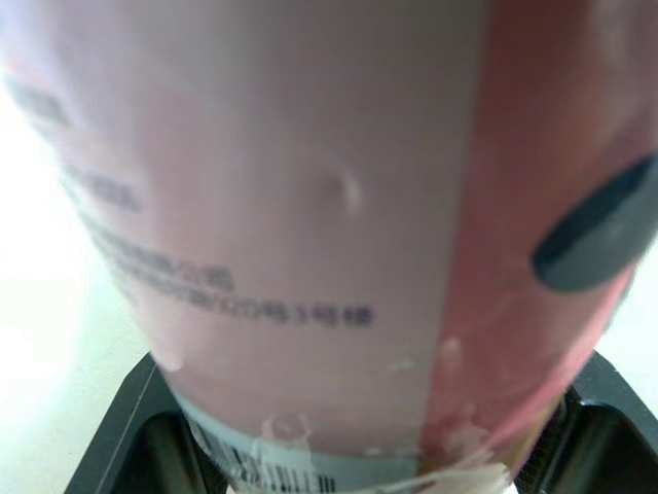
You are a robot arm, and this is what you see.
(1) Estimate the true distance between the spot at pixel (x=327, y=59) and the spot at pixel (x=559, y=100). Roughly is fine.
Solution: 36 millimeters
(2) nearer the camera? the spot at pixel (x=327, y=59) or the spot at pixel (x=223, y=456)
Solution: the spot at pixel (x=327, y=59)
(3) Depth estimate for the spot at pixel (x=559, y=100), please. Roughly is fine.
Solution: 56 millimeters
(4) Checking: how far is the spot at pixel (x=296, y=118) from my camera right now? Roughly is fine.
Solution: 44 millimeters
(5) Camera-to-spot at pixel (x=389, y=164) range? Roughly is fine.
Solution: 46 millimeters
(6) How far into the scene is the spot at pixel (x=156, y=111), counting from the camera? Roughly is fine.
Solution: 48 millimeters
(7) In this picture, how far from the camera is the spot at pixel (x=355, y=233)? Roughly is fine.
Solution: 47 millimeters
